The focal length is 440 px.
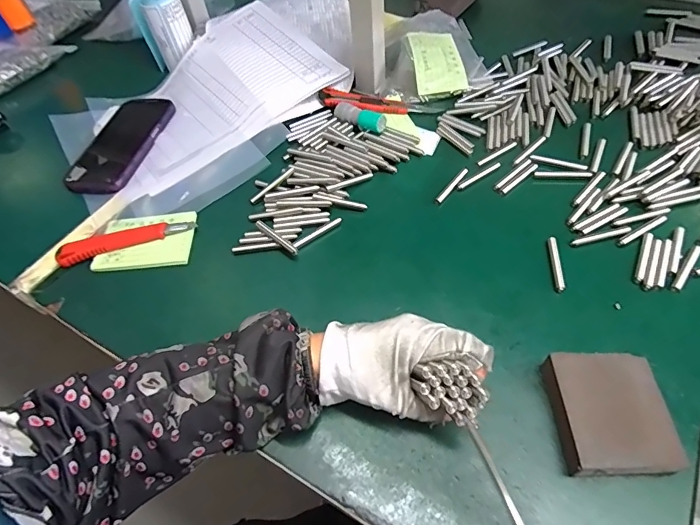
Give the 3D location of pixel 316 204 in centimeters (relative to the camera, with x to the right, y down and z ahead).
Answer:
(-3.5, -6.1, 46.3)

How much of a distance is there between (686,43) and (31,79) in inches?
38.71

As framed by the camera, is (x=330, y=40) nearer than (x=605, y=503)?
No

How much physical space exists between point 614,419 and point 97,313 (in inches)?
17.66

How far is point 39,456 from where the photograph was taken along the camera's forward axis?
0.827 feet

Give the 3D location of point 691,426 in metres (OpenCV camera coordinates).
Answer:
(0.246, 0.118, 0.316)

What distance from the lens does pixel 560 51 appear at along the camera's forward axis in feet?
2.00

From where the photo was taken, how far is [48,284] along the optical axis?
44.3cm

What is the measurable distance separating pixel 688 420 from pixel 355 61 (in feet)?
1.67

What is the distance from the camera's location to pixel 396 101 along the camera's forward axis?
1.843ft

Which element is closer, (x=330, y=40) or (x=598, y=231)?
(x=598, y=231)

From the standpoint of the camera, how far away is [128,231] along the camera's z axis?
0.46m

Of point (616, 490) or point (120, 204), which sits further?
point (120, 204)

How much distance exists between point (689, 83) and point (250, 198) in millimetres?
539

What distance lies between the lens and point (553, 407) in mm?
332

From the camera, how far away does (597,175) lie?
464mm

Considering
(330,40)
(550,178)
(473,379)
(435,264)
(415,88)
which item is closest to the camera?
(473,379)

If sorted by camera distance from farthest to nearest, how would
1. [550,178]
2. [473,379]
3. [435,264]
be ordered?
[550,178], [435,264], [473,379]

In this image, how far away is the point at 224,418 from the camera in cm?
30.6

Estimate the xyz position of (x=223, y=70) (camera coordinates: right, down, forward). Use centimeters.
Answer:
(-17.4, -26.4, 60.1)

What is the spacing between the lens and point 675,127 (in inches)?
19.72

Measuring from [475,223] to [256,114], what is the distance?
0.991 ft

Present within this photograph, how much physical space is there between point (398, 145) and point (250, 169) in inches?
6.81
